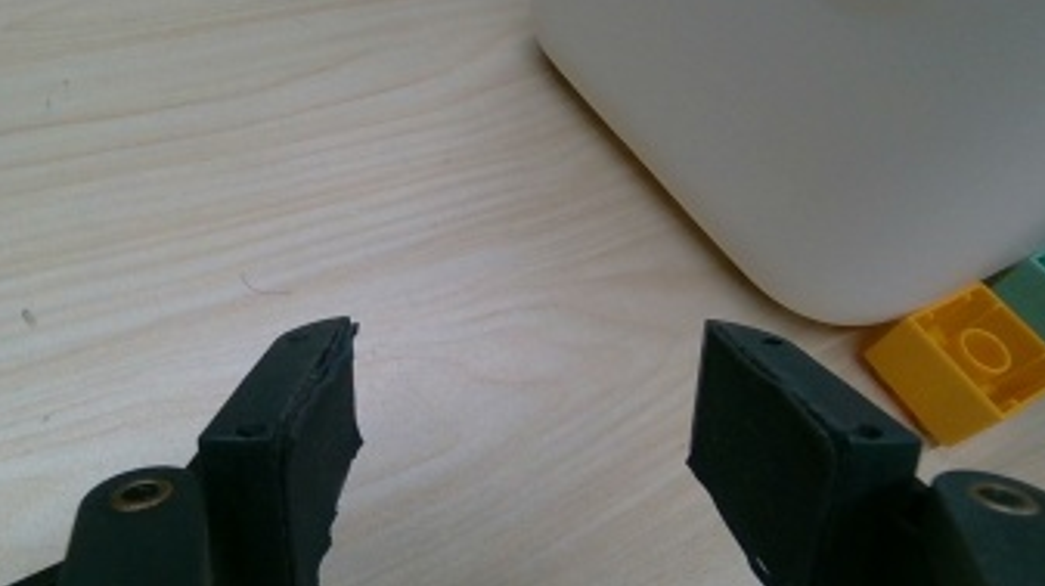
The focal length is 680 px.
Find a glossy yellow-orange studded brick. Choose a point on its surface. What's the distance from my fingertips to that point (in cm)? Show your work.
Where the fingertips would meet: at (528, 382), depth ≈ 11.4 cm
Glossy yellow-orange studded brick: at (965, 364), depth ≈ 16.9 cm
Ahead = object depth − fingertip depth = 16.9 − 11.4 = 5.5 cm
Right of the fingertips ≈ 11.5 cm
Down from the fingertips ≈ -0.1 cm
Straight-line distance = √(ahead² + right² + down²) = √(5.5² + 11.5² + (-0.1)²) = 12.7 cm
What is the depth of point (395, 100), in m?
0.223
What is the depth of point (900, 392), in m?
0.179
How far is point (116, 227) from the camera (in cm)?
18.1
